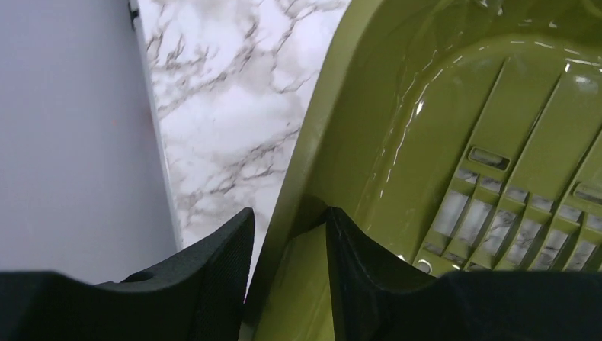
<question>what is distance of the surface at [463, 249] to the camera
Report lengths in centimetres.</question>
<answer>21.6 cm</answer>
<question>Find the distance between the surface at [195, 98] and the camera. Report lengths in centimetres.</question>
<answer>31.8 cm</answer>
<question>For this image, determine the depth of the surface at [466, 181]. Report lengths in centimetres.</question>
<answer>21.2 cm</answer>
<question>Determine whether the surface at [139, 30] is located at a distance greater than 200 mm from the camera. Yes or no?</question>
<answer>Yes</answer>
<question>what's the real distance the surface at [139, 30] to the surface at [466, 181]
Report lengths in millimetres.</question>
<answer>342 mm</answer>
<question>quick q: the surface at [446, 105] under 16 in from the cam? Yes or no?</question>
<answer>Yes</answer>
